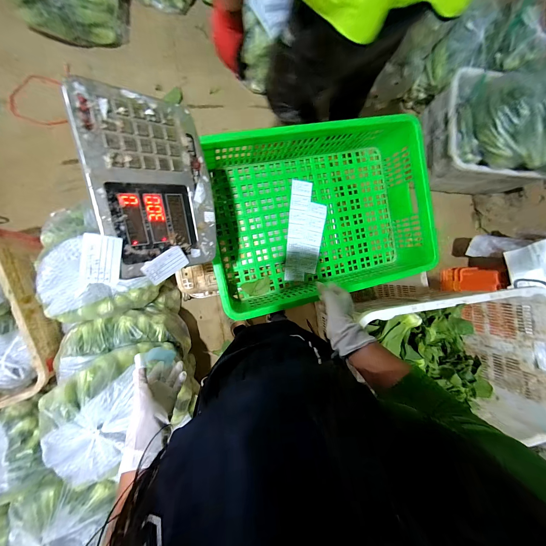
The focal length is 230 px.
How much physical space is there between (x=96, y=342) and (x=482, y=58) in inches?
84.75

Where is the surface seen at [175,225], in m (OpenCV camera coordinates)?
(-0.150, -0.073, 0.357)

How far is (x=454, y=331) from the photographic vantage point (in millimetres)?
881

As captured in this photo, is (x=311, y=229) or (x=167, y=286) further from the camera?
(x=167, y=286)

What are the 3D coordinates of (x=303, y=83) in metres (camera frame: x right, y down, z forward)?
(0.096, -0.602, 0.738)

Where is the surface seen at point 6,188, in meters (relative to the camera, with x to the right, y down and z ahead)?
(-1.337, -0.424, 1.167)

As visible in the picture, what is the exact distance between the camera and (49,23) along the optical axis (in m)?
1.036

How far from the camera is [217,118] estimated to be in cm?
132.6

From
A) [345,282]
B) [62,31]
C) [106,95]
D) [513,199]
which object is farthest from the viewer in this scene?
[513,199]

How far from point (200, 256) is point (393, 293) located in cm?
118.8

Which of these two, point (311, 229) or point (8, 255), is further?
point (8, 255)

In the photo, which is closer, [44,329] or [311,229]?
[311,229]

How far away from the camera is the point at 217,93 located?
4.157 feet

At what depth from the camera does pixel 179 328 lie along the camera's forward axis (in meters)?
1.074

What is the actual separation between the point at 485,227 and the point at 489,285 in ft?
1.670

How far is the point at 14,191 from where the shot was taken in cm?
118.9

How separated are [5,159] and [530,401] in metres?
2.457

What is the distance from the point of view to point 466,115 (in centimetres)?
103.3

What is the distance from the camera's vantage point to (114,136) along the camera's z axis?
0.970ft

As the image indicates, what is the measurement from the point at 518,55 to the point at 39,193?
256.7cm

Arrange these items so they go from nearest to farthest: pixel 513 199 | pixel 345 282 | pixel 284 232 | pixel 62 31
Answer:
pixel 345 282, pixel 284 232, pixel 62 31, pixel 513 199

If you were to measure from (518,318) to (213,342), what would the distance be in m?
1.272

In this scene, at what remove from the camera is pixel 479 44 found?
43.97 inches
